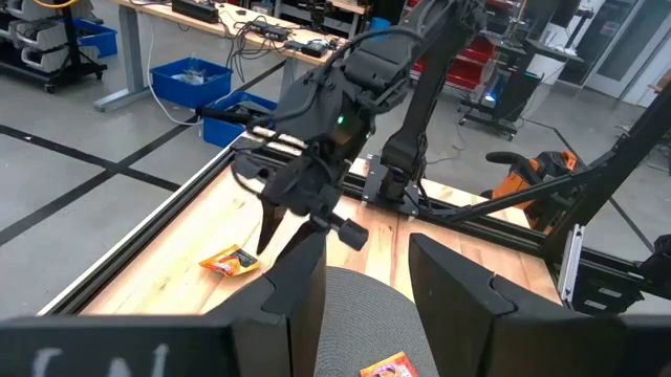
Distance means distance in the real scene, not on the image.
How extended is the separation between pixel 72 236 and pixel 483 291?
1.873 metres

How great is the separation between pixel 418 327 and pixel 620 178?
0.456 m

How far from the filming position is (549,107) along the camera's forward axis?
4.882 meters

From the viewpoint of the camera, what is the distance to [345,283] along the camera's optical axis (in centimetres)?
55.3

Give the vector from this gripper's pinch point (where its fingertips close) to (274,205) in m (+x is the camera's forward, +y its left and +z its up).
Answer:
(0.291, 0.086, 0.002)

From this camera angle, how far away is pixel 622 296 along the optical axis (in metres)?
0.731

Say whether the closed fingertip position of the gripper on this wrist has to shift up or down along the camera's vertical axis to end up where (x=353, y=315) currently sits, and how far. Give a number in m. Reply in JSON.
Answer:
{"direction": "down", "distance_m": 0.167}

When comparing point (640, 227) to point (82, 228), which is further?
point (640, 227)

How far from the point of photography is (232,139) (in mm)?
2274

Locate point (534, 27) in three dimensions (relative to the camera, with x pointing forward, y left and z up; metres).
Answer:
(3.414, -1.992, 1.668)

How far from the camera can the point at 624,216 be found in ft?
9.511

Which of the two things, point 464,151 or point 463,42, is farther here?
point 464,151

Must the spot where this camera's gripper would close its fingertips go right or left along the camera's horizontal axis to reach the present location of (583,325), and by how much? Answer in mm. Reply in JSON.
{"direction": "right", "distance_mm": 19}

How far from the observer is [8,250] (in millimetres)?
1361

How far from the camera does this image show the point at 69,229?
4.958 feet

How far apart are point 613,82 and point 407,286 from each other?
581.5cm

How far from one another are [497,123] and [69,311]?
4023 millimetres

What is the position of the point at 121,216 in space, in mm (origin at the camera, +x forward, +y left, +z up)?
(1640, 1058, -120)

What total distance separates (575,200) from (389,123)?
283.3 centimetres

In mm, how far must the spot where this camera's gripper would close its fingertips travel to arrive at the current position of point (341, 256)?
504

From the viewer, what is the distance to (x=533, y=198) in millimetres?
663

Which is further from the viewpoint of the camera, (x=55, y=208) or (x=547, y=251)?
(x=55, y=208)

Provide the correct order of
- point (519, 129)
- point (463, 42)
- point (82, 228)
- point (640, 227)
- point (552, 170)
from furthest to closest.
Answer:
1. point (519, 129)
2. point (640, 227)
3. point (552, 170)
4. point (82, 228)
5. point (463, 42)

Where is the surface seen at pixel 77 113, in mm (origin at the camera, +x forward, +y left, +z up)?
(2253, 1753, 524)

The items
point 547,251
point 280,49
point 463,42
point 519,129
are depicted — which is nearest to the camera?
point 463,42

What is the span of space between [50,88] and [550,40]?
14.216ft

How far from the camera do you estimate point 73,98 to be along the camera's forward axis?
7.858 ft
